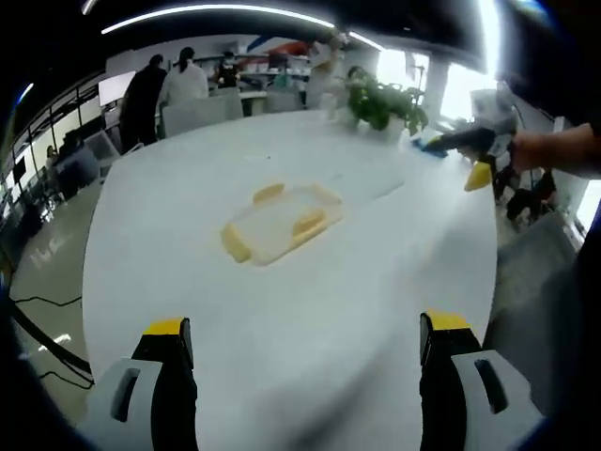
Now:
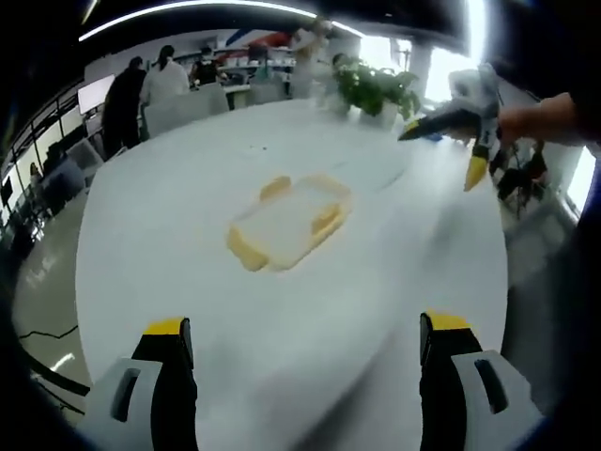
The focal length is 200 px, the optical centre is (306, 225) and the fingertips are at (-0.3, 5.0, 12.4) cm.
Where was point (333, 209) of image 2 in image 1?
[318, 214]
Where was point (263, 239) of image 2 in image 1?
[252, 237]
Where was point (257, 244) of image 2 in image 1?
[246, 242]
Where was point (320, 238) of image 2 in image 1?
[301, 240]
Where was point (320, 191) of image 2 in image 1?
[312, 198]
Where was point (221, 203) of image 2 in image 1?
[221, 204]
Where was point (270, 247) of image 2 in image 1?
[257, 244]
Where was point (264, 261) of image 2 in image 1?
[247, 255]
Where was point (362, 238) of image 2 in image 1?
[342, 243]
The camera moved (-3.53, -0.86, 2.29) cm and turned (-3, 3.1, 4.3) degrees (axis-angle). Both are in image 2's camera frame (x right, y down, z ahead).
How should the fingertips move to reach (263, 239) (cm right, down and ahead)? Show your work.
In image 1: (252, 237)
Lens distortion: small
Without the rotation = (252, 237) rotated by (3, -3.1, -4.3) degrees = (241, 231)
Disparity in x = 241 - 263 = -22 px
Pixels from centre = 241 - 306 = -65 px
Depth = (focal length * move right - pixels from centre * move ahead) / disparity = (200 * (-3.53) - (-65) * 2.29) / (-22) = (-706 - (-148.85)) / (-22) = -557.15 / (-22) = 25.3 cm
Right of the camera = (x - centre x) * depth / focal length = (263 - 306) * 25.3 / 200 = -5.4 cm
Down from the camera = (y - centre y) * depth / focal length = (239 - 225) * 25.3 / 200 = 1.8 cm
From the fingertips = (right, down, depth) - fingertips = (-5.4, 1.8, 25.3) - (-0.3, 5.0, 12.4) = (-5.1, -3.2, 12.9) cm
Between the fingers? no
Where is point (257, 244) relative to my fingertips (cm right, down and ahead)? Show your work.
In image 1: (246, 242)
Lens distortion: small
Without the rotation = (246, 242) rotated by (3, -3.1, -4.3) degrees = (235, 237)
Disparity in x = 235 - 257 = -22 px
Pixels from centre = 235 - 306 = -71 px
Depth = (focal length * move right - pixels from centre * move ahead) / disparity = (200 * (-3.53) - (-71) * 2.29) / (-22) = (-706 - (-162.59)) / (-22) = -543.41 / (-22) = 24.7 cm
Right of the camera = (x - centre x) * depth / focal length = (257 - 306) * 24.7 / 200 = -6.1 cm
Down from the camera = (y - centre y) * depth / focal length = (244 - 225) * 24.7 / 200 = 2.3 cm
From the fingertips = (right, down, depth) - fingertips = (-6.1, 2.3, 24.7) - (-0.3, 5.0, 12.4) = (-5.8, -2.7, 12.3) cm
Between the fingers? no
